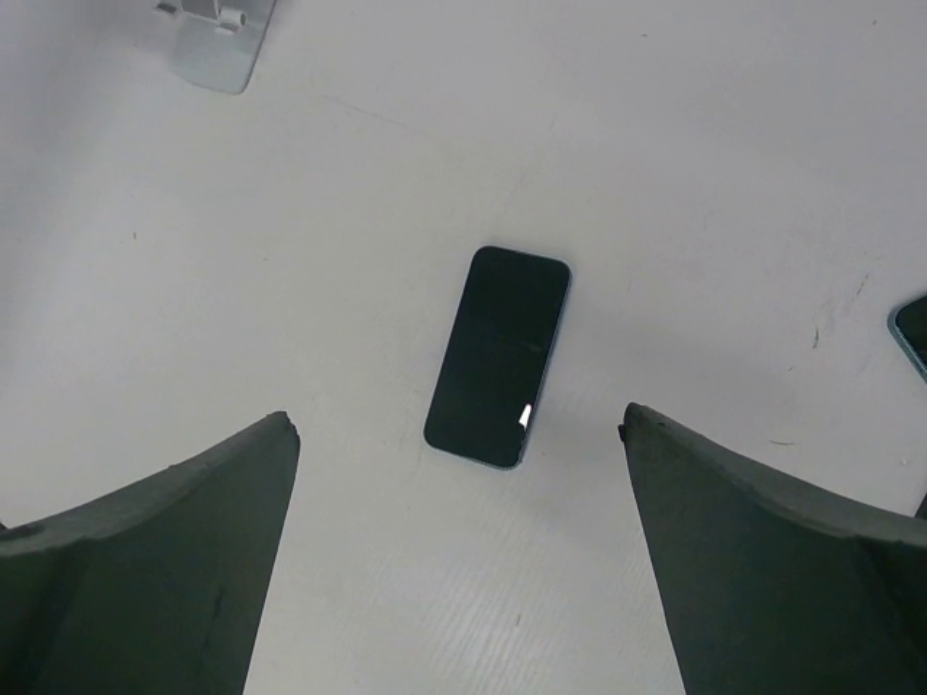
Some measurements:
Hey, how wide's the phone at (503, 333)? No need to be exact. 7 cm
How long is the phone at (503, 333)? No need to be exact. 14 cm
